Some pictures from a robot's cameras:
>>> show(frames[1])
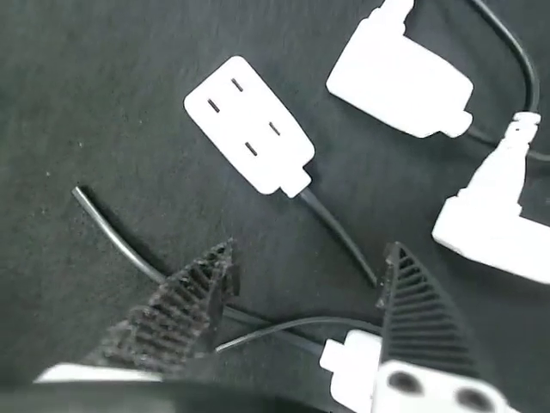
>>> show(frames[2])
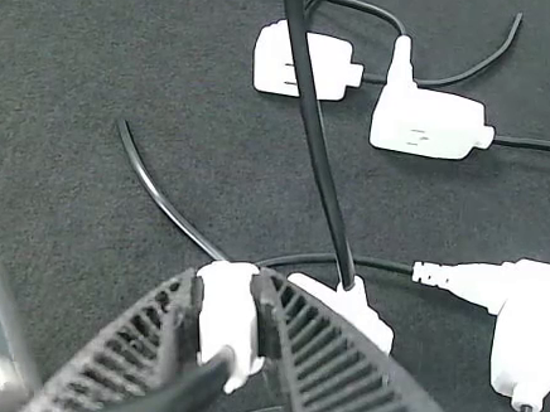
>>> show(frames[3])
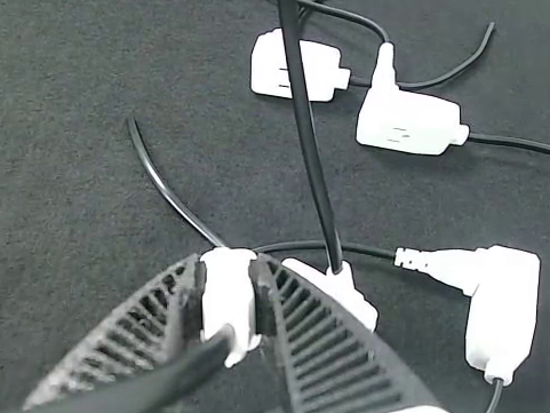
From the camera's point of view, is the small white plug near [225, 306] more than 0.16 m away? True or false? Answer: false
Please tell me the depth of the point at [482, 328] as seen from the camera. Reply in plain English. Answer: That's 0.203 m.
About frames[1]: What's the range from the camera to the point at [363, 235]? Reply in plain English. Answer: Estimated at 0.164 m.
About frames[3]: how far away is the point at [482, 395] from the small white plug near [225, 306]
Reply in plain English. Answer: Somewhere around 0.144 m.
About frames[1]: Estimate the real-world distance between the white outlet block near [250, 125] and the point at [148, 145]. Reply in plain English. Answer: That's roughly 0.043 m.
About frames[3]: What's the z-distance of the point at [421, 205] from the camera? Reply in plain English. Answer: I'd say 0.257 m.
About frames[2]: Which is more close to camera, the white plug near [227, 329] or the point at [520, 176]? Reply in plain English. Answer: The white plug near [227, 329] is nearer.
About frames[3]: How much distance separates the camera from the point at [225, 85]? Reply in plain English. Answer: Estimated at 0.298 m.
